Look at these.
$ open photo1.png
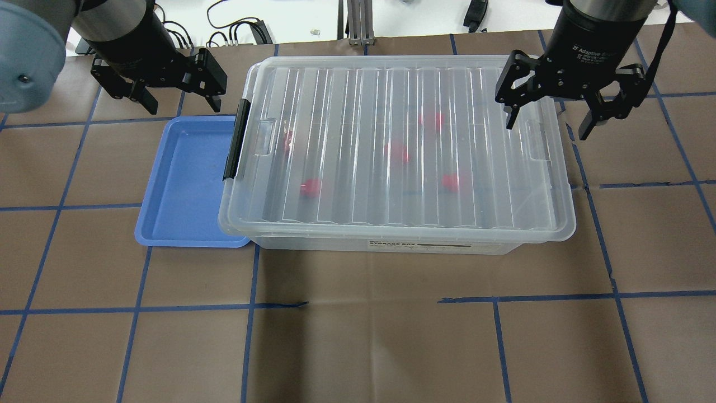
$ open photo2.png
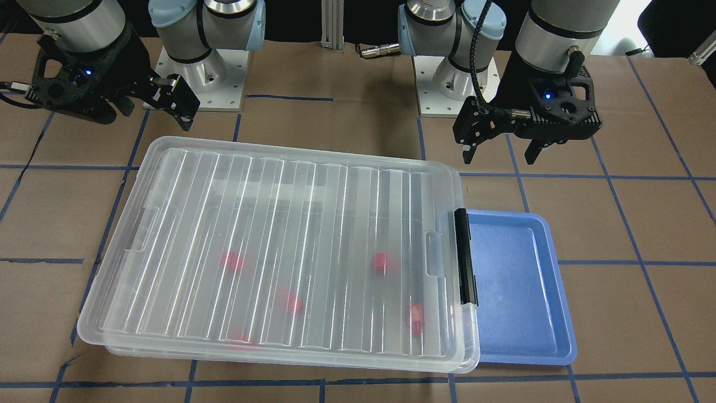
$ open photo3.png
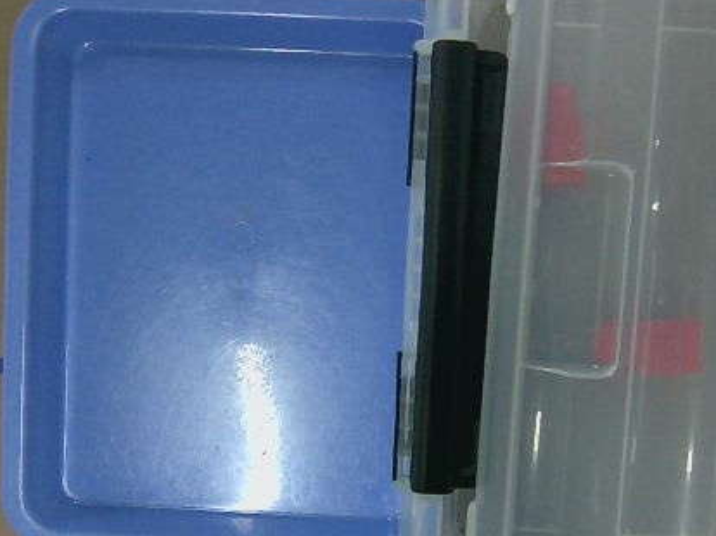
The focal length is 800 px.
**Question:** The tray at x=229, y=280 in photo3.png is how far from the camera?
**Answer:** about 19.3in

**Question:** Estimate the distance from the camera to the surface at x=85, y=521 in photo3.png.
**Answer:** about 19.0in

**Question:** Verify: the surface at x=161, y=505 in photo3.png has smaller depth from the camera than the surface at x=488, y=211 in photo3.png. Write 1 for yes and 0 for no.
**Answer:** 0

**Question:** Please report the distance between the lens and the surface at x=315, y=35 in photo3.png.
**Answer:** about 18.7in

